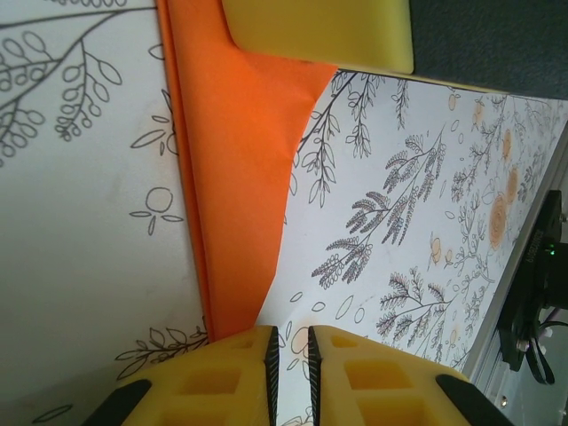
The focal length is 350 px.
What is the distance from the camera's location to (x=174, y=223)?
0.250 feet

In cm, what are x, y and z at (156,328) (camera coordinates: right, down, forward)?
(-2.9, 2.5, 7.5)

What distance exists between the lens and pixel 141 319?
0.239 feet

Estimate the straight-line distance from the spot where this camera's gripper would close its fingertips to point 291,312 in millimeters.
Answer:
12

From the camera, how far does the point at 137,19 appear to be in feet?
0.22

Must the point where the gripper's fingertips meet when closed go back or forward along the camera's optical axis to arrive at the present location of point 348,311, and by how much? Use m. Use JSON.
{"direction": "forward", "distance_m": 0.033}

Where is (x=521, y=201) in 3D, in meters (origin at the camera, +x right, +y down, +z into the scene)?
(0.202, -0.010, 0.295)

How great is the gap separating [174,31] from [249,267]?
0.06m

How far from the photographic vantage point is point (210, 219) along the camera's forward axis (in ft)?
0.26

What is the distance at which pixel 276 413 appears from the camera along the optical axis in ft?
0.34

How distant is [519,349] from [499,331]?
0.03m

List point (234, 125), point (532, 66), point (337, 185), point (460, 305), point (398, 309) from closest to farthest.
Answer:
point (532, 66) → point (234, 125) → point (337, 185) → point (398, 309) → point (460, 305)

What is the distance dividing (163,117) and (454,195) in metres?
0.16

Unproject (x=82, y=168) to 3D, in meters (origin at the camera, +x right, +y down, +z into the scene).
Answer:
(-0.037, -0.008, 0.063)

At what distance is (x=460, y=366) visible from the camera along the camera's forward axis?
0.723ft

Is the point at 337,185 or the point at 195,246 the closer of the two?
the point at 195,246

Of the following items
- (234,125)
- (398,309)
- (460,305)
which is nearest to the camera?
(234,125)

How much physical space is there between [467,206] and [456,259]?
3.2 centimetres

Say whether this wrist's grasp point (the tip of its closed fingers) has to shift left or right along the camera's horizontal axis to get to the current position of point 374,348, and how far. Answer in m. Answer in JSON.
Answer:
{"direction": "right", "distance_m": 0.017}

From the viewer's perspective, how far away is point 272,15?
66mm

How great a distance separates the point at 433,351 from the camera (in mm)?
187

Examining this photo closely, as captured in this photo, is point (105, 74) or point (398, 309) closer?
point (105, 74)

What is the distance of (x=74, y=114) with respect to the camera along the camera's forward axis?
6.1 centimetres

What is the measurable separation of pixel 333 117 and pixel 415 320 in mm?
111

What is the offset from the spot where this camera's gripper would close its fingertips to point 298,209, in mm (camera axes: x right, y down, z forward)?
(2, -35, 10)

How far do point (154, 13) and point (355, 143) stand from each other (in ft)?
0.24

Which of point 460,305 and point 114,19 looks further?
point 460,305
